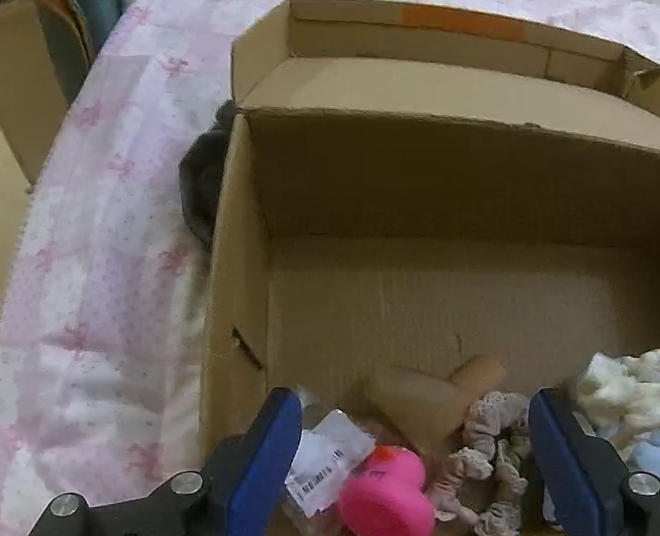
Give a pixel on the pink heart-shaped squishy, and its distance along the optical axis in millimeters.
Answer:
[384,500], 165 millimeters

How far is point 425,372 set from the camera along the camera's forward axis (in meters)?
0.221

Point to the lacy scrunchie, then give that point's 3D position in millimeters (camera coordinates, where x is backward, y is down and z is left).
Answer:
(492, 458), at (-193, 94, -76)

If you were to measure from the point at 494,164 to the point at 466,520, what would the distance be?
171mm

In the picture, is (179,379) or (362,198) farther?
(179,379)

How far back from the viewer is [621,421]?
0.169 meters

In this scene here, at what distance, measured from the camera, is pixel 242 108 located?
16.9 centimetres

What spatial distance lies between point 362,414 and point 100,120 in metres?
0.309

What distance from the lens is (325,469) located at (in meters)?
0.193

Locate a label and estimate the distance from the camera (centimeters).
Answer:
(321, 458), 19.5 centimeters

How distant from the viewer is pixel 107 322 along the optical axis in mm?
248

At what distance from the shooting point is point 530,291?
0.809ft

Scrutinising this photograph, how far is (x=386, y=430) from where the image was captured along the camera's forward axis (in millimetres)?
212

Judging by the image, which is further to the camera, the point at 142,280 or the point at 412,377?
the point at 142,280

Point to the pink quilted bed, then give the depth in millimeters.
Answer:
(145, 189), 304 millimeters

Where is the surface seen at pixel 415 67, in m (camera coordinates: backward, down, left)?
(-0.266, -0.131, -0.052)

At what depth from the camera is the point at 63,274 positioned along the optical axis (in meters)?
0.268

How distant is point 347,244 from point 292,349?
6.9 cm

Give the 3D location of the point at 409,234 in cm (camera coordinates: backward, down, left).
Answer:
(-25.5, -1.9, -4.6)

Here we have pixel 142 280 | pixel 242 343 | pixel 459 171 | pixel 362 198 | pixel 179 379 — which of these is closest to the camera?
pixel 242 343

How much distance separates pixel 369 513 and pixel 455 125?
167mm
